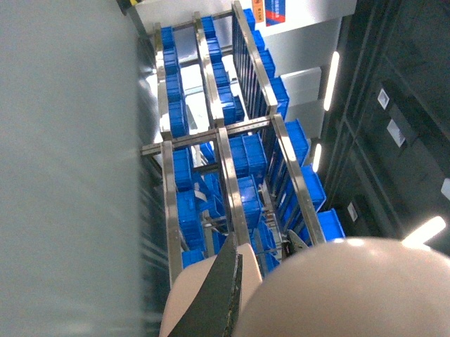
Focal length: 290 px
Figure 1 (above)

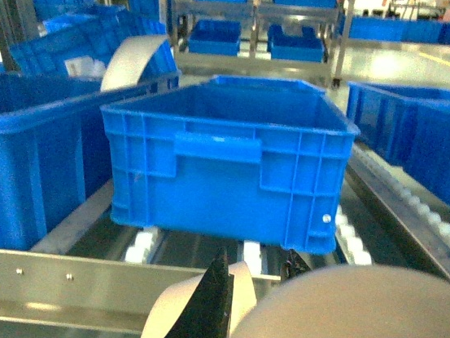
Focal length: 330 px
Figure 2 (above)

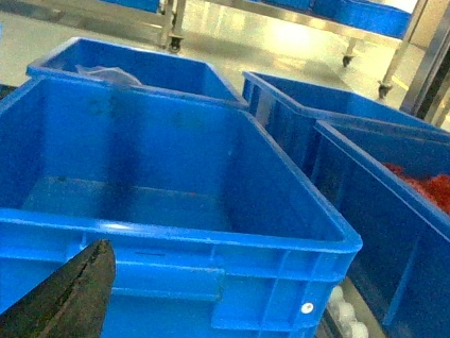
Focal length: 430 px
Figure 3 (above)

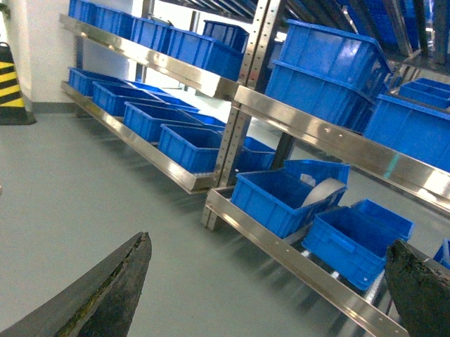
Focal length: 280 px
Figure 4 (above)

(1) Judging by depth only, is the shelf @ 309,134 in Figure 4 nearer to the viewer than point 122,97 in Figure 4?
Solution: Yes.
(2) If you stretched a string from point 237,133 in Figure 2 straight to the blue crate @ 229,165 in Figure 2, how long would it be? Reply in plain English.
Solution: Around 0.046 metres.
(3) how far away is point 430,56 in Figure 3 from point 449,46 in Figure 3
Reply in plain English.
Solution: Roughly 0.059 metres in a straight line.
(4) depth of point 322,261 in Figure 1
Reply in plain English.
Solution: 0.077 metres or so.
